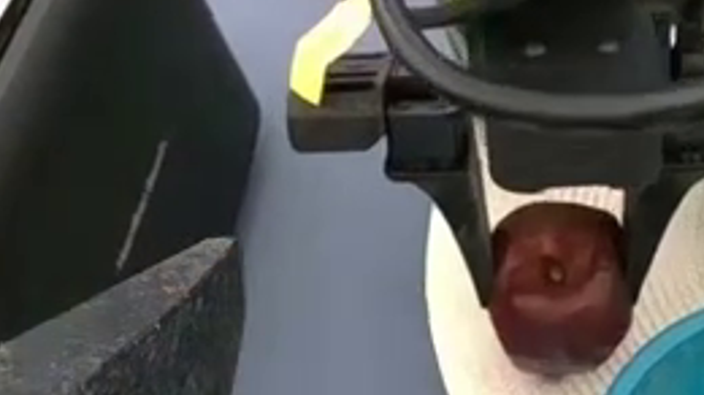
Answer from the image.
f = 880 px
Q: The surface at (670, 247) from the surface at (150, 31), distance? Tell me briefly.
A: Roughly 9.8in in a straight line.
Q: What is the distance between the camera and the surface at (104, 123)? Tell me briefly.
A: It's 12.7in away.
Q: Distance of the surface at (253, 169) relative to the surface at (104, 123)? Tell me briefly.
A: Looks like 6.1in.
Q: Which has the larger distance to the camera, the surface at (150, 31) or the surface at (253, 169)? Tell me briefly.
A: I'd go with the surface at (253, 169).
